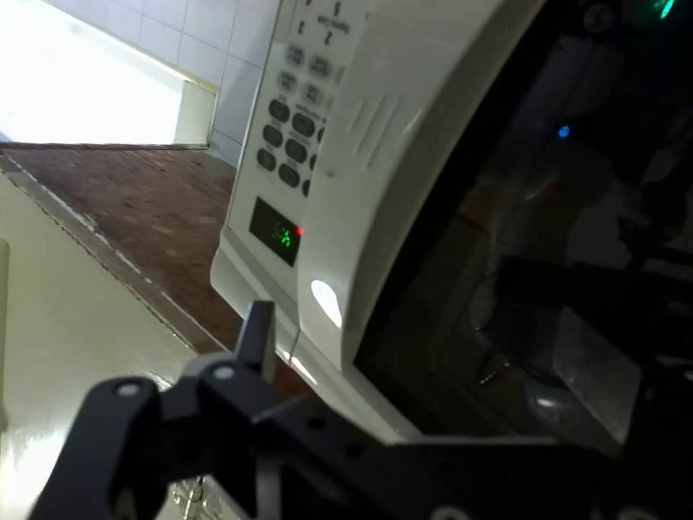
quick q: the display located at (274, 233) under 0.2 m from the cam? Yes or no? No
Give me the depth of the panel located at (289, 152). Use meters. 0.243 m
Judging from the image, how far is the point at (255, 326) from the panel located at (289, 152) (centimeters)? 12.7 cm
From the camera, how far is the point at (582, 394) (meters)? 0.150 m
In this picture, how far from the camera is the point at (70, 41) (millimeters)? 1081 mm
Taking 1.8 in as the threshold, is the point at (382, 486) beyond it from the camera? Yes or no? Yes
